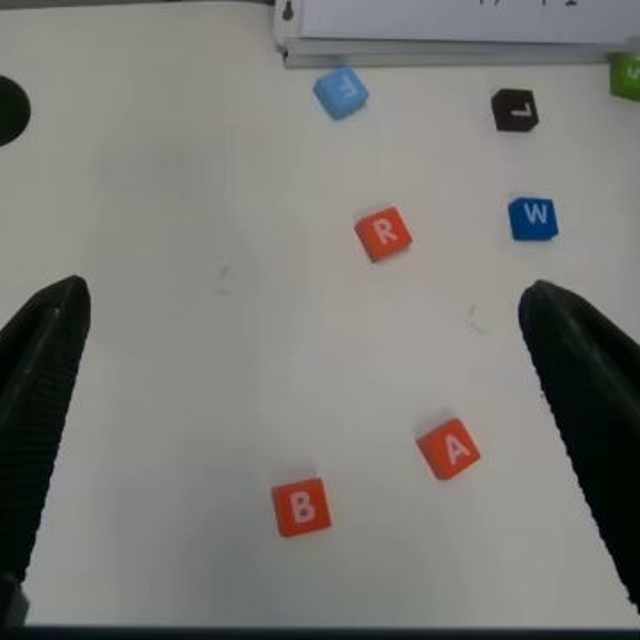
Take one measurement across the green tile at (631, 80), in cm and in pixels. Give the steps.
Physical span ≈ 3.8 cm
Edge pixels: (631, 56), (631, 100)
Span in pixels = 100 − 56 = 44 px
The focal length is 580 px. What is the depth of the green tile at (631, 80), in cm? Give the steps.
Distance from the camera = focal length × physical span / span in pixels = 580 × 3.8 / 44 = 50.1 cm
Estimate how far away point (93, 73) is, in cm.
40.8
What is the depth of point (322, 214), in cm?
41.5
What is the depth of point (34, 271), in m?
0.36
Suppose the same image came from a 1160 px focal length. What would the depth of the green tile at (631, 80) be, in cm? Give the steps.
Distance from the camera = focal length × physical span / span in pixels = 1160 × 3.8 / 44 = 100.2 cm
